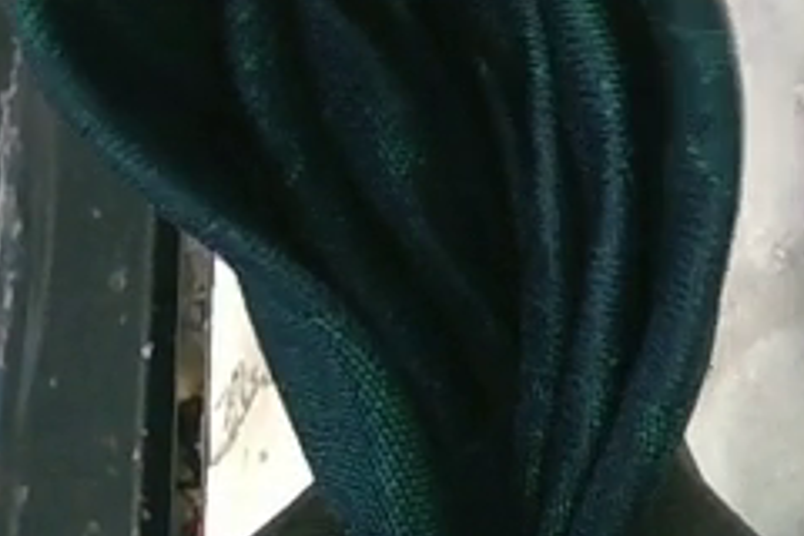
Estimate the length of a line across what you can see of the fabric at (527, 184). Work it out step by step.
True span ≈ 3.6 cm
Opposite edges: (254, 329), (734, 75)
Apparent span = √((734 − 254)² + (329 − 75)²) = 543 px
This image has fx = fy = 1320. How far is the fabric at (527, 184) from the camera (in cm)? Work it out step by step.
Depth = focal length × true span / apparent span = 1320 × 3.6 / 543 = 8.8 cm
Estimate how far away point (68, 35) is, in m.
0.07
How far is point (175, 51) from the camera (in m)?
0.08
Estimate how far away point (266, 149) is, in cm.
8.3
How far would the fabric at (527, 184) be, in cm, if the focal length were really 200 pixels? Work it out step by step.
Depth = focal length × true span / apparent span = 200 × 3.6 / 543 = 1.3 cm
